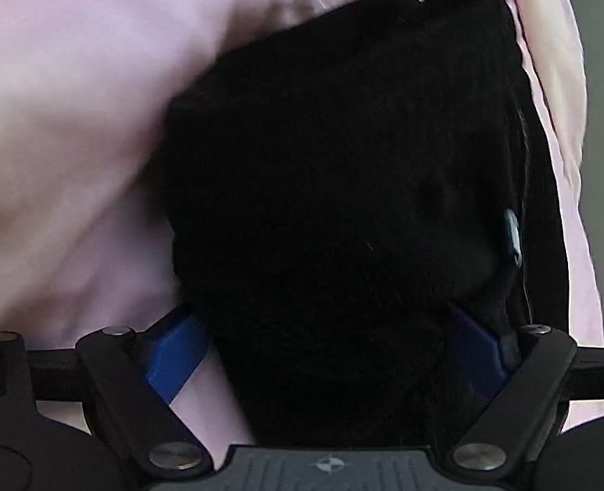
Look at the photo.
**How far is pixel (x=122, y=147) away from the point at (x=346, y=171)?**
I get 5.7 centimeters.

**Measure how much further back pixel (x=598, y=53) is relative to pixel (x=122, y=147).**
Estimated 84.2 centimeters.

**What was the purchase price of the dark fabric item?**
The purchase price of the dark fabric item cannot be determined from the photograph.

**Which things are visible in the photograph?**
The photograph shows a dark fabric item, pale pink fabric, a greyish surface at the edge, and a gripper with blue-padded fingers.

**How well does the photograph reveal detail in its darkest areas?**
Poorly; little detail is visible.

